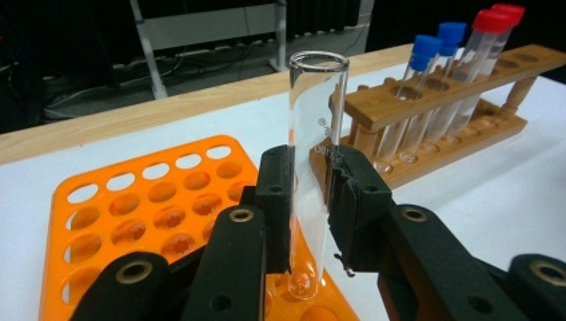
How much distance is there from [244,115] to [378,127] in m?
0.188

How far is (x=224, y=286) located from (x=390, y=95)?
0.187 m

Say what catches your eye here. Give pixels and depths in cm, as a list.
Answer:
- orange rack [134,213]: 17.0 cm
- uncapped test tube [314,153]: 7.5 cm

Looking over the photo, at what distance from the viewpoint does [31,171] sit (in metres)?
0.264

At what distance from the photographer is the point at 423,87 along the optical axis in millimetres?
213

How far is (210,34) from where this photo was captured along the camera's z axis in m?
1.591

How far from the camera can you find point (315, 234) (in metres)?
0.092

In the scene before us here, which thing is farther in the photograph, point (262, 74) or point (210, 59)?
point (210, 59)

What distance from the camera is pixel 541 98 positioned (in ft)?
1.244

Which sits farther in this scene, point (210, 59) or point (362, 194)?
point (210, 59)

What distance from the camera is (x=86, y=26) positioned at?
1.261 m

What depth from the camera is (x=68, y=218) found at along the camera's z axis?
16.7 centimetres

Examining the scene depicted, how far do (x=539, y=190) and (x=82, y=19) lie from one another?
161.2 cm

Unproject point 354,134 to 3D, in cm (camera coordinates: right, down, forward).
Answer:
(6.6, -2.5, 26.7)

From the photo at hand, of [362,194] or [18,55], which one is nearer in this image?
[362,194]

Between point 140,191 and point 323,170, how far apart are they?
146mm

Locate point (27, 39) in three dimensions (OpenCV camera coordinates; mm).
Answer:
(-1325, -629, 1493)

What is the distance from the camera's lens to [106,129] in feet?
1.141
